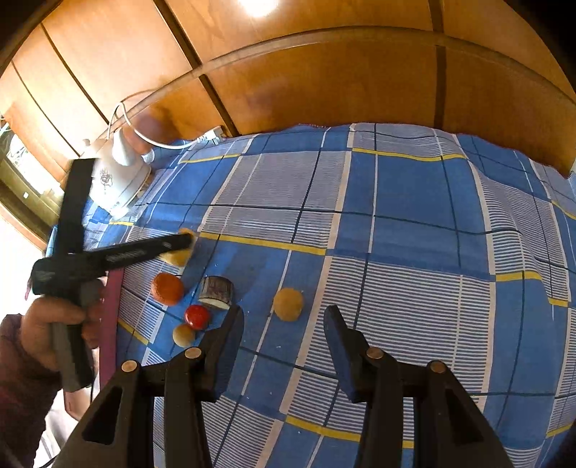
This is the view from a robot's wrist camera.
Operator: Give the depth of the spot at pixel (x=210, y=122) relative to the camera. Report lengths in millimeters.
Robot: I'd estimate 389 mm.
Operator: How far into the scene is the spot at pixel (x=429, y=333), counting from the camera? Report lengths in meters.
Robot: That's 0.146 m.
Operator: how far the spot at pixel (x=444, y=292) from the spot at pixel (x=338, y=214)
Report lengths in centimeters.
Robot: Around 13.4 cm.
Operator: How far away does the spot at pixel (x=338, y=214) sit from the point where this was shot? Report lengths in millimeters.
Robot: 227 mm or so.
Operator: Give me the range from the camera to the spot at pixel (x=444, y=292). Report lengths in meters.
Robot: About 0.156 m from the camera.
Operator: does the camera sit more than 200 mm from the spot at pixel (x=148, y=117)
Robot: yes
